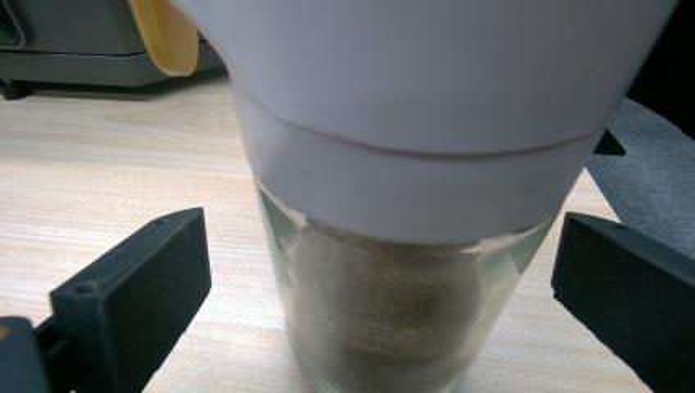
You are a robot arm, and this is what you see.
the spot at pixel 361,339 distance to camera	0.082 m
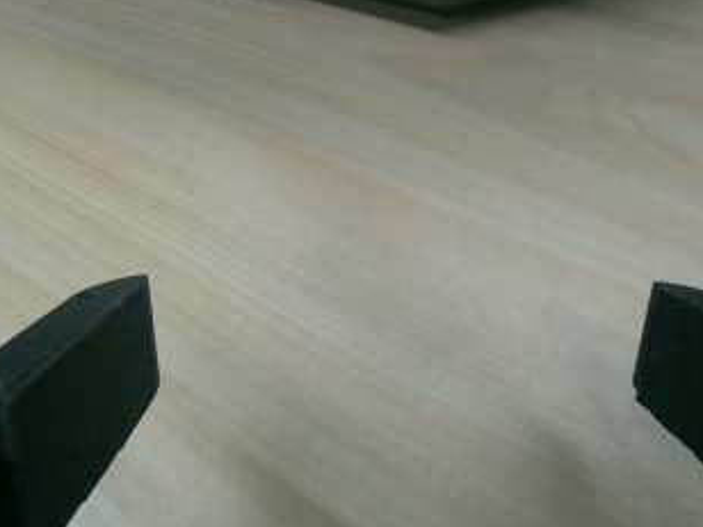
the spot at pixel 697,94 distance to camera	0.214 m
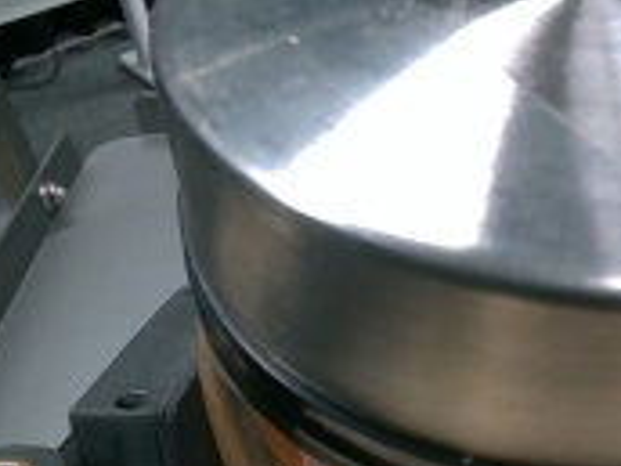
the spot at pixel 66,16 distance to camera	2.252 m
